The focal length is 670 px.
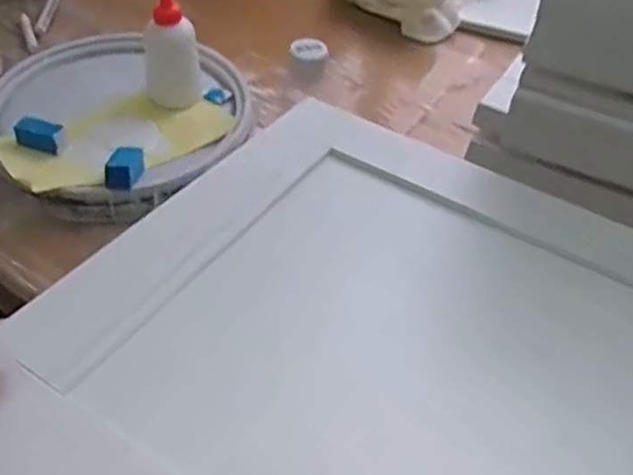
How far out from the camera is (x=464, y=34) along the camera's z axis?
917 millimetres

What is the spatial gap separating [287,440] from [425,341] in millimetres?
102

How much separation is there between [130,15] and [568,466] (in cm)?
87.8

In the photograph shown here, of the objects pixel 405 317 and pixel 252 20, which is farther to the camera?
pixel 252 20

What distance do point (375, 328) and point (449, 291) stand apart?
50mm

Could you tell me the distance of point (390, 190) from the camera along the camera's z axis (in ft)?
1.358

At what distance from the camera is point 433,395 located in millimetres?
415

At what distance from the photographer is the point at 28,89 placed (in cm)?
74.7

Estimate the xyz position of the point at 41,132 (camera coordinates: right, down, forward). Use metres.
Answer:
(-0.277, -0.105, 0.646)

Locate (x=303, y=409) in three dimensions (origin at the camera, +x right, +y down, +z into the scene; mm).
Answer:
(-9, 102, 410)

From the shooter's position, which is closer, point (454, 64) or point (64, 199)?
point (64, 199)

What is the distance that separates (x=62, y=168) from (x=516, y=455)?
0.480m

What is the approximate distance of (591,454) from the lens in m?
0.395

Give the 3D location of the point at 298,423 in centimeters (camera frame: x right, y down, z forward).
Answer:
(-1.2, 11.1, 41.0)

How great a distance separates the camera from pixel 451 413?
0.414 metres

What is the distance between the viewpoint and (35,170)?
652 mm

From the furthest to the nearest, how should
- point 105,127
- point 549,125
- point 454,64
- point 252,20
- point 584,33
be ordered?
point 252,20 > point 454,64 > point 105,127 > point 549,125 > point 584,33

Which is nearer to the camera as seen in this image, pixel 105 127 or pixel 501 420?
pixel 501 420

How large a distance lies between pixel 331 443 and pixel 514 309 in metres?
0.135

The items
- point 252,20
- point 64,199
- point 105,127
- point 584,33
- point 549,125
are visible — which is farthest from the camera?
point 252,20

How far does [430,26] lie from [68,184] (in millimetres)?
526

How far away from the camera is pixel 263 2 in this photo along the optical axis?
113.1 cm

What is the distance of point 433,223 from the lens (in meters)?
0.418
